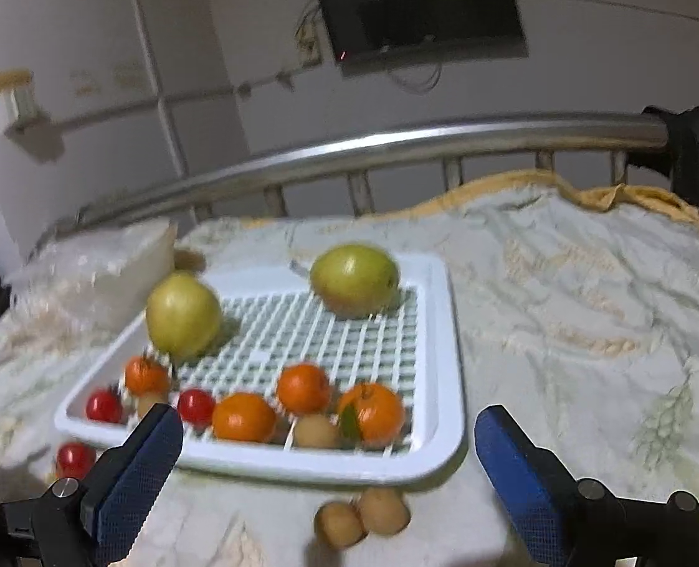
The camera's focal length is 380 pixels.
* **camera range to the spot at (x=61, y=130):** 68.2 cm
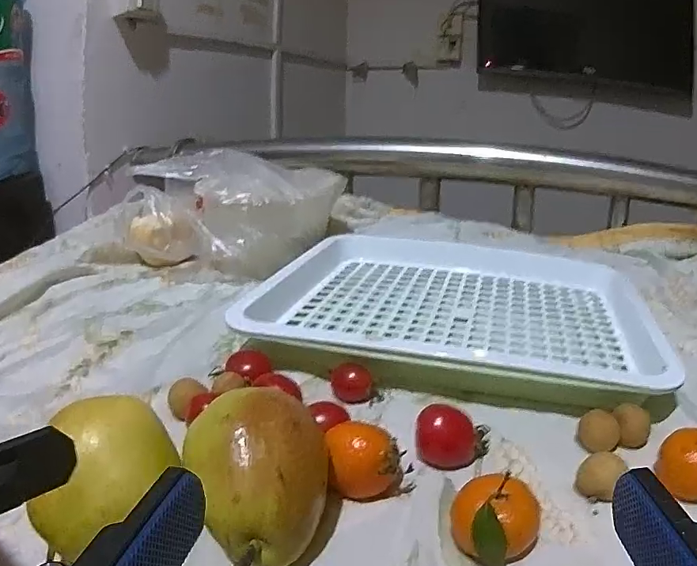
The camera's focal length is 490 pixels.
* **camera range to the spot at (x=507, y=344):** 34.6 cm
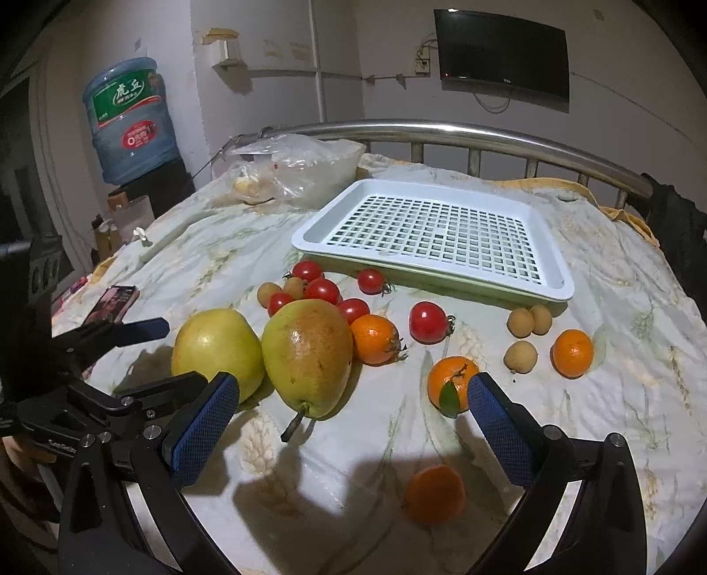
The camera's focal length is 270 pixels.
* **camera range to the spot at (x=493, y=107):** 109.6 cm
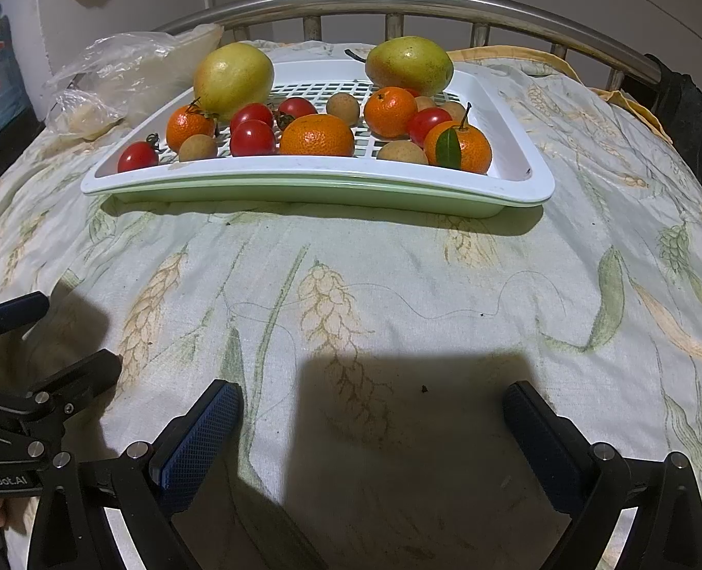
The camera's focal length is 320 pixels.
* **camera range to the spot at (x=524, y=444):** 8.1 cm
